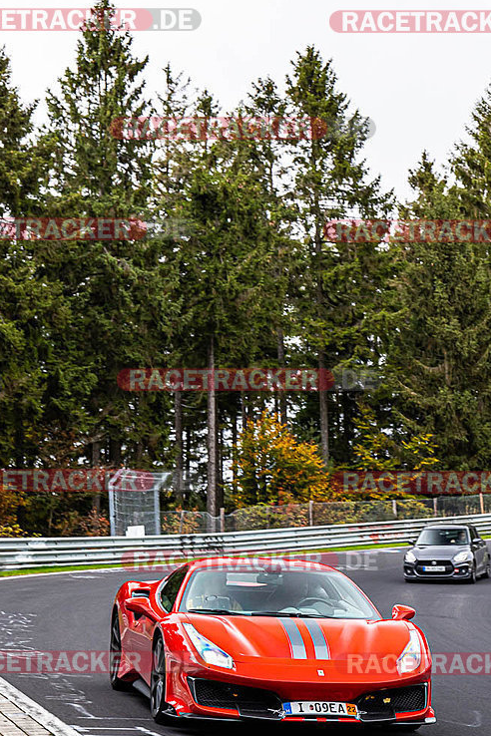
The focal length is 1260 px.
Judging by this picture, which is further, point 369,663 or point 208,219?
point 208,219

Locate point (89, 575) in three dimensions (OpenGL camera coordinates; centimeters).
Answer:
(-336, -447, -2707)

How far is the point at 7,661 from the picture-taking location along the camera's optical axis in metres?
13.1

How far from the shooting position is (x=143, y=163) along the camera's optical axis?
55601 millimetres

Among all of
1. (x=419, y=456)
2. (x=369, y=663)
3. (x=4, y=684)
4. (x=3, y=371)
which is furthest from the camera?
(x=419, y=456)

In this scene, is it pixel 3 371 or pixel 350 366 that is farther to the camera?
pixel 350 366

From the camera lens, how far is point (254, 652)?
9.16 m

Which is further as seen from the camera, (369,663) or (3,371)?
(3,371)

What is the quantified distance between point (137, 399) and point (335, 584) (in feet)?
149

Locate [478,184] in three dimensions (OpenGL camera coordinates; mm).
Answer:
(12117, 9568, -66040)

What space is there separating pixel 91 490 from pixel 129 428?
4.25 metres

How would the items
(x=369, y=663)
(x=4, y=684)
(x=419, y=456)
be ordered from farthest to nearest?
(x=419, y=456) > (x=4, y=684) > (x=369, y=663)

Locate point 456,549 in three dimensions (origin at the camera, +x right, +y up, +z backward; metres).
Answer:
(4.80, -4.12, -28.68)

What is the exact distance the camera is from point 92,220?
5224 centimetres

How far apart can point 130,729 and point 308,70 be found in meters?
58.7

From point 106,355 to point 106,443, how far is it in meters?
4.29

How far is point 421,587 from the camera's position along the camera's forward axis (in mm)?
26155

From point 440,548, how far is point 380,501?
15.2m

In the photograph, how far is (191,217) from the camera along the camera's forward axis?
5369 centimetres

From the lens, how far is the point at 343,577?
1071cm

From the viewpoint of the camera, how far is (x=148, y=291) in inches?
2043

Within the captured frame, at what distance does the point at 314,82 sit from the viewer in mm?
65295

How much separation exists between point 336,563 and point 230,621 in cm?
2296
